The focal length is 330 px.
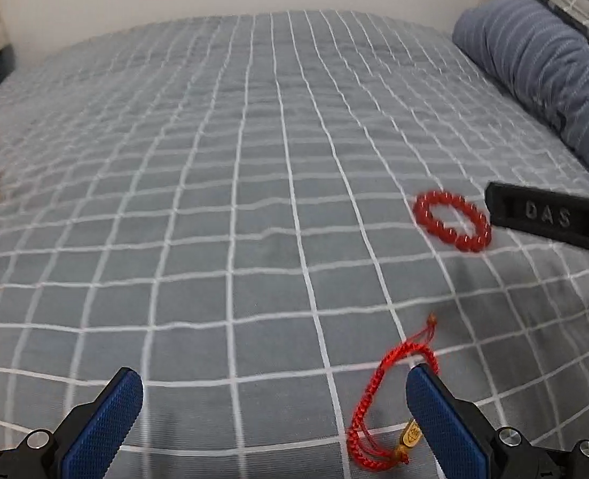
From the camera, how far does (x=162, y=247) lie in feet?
0.743

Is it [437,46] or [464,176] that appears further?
[437,46]

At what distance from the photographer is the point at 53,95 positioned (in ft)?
1.874

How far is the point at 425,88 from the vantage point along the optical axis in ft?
1.817

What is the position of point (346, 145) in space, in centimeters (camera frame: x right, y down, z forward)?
(5.8, -10.6, 35.4)

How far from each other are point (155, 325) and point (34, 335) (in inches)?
3.64

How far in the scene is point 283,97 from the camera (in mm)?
462

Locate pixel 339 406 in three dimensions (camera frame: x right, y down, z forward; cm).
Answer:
(2.4, 8.3, 14.9)

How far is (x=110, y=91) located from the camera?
1.756 feet

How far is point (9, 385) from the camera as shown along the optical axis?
0.440ft

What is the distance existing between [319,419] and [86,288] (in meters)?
0.176

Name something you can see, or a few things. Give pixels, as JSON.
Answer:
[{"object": "red braided cord bracelet", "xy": [388, 401]}]

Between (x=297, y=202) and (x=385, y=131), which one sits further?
(x=385, y=131)

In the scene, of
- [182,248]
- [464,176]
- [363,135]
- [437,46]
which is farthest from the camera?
[437,46]

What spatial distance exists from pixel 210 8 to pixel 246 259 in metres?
0.982

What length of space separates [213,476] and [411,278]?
17.2 cm

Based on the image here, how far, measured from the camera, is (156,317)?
0.182m

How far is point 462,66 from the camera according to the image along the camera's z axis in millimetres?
712
